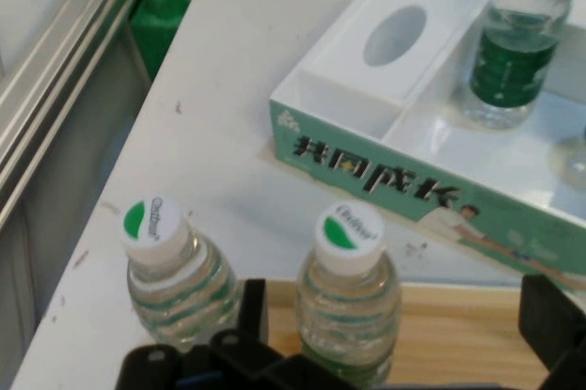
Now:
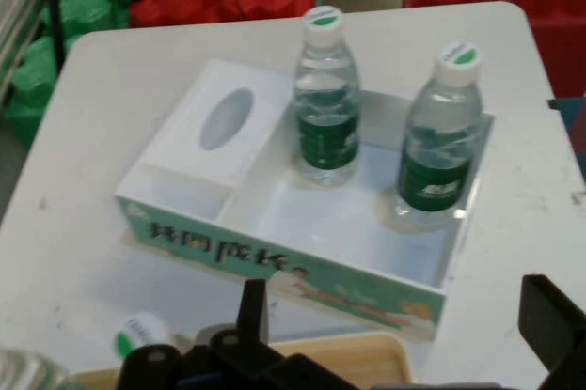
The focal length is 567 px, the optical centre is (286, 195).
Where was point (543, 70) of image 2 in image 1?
out of view
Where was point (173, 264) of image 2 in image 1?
[312, 187]
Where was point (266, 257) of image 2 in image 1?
[431, 190]
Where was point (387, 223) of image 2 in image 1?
[563, 177]
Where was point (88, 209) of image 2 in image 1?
[224, 118]
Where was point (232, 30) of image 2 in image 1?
out of view
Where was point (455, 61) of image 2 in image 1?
out of view
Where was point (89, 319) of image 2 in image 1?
[221, 228]
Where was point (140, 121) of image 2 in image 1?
[282, 37]
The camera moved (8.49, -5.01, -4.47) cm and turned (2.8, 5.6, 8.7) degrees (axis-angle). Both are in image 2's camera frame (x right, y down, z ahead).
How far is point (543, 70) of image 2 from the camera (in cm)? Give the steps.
Match in image 1: out of view, so can't triangulate
Estimated depth ≈ 66.1 cm
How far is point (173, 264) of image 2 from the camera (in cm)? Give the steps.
Match in image 1: (312, 187)
Lens distortion: small
Corrected for the turn = (312, 187) rotated by (-2.8, -5.6, -8.7) degrees = (257, 215)
Disparity in x = 257 - 173 = 84 px
Pixels from centre = 257 - 286 = -29 px
Depth = (focal length · move right - pixels from centre · move ahead) / disparity = (567 · 8.49 - (-29) · (-4.47)) / 84 = (4813.83 - 129.63) / 84 = 4684.2 / 84 = 55.8 cm
